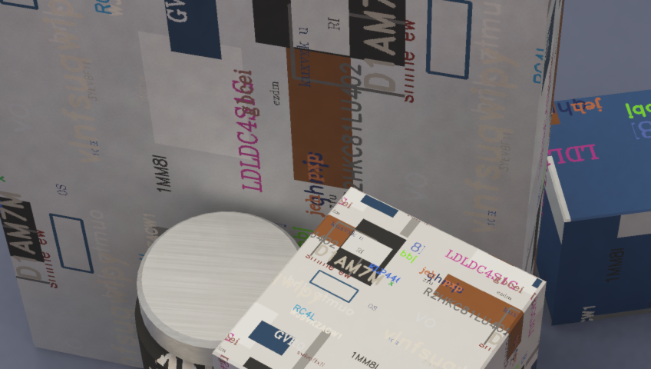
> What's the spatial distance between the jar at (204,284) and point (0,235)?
About 0.209 meters.
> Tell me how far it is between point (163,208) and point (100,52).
Roughly 0.082 meters.
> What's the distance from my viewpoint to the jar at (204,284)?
The camera is 0.622 meters from the jar at (204,284).
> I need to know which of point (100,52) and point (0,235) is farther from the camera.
The more distant is point (0,235).
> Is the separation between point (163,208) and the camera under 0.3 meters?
No
